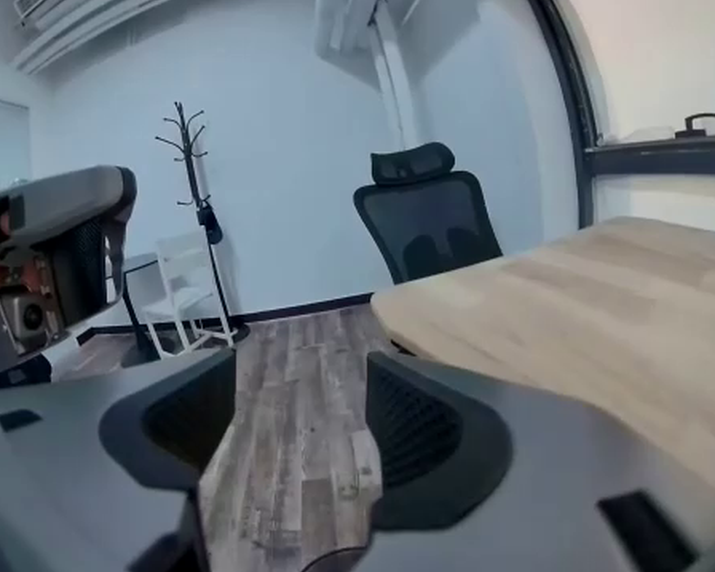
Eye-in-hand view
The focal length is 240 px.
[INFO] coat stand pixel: column 190, row 176
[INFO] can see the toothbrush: no
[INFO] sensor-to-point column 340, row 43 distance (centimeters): 117.2
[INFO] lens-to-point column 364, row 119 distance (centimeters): 147.9
